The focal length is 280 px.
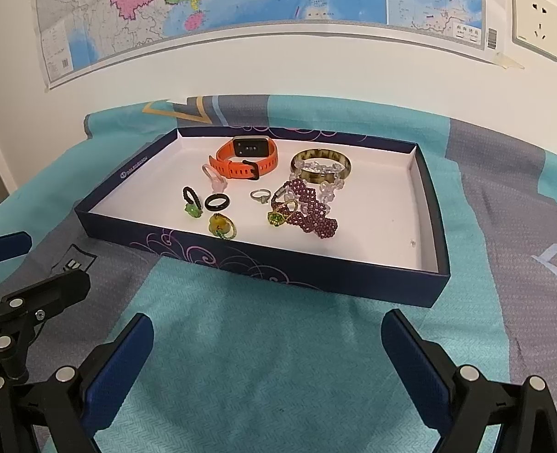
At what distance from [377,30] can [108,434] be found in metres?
0.457

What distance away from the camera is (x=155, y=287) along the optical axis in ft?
0.592

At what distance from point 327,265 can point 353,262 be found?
0.048ft

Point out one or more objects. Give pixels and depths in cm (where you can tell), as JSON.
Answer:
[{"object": "purple beaded bracelet", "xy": [310, 215]}, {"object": "mottled brown bangle", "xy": [322, 165]}, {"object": "orange strap watch", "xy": [249, 157]}, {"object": "shallow dark-blue cardboard tray", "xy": [265, 265], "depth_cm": 17.0}]

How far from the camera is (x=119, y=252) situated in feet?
0.683

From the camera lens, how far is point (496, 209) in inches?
8.69

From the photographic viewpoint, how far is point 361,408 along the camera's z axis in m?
0.114

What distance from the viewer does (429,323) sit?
14.6 centimetres

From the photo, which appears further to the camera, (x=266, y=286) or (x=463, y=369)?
(x=266, y=286)

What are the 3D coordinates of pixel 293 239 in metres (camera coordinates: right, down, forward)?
(0.011, 0.009, 0.208)

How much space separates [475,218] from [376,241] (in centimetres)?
11.2

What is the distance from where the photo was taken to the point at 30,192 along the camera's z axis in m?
0.317

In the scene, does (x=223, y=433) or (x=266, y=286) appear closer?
(x=223, y=433)

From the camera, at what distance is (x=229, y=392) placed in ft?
0.410

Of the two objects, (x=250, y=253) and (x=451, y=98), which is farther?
(x=451, y=98)

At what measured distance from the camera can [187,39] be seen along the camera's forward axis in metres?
0.356

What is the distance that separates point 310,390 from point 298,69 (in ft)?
1.228

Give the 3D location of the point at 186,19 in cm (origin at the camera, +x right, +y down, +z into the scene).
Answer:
(-13.7, -32.3, 33.4)
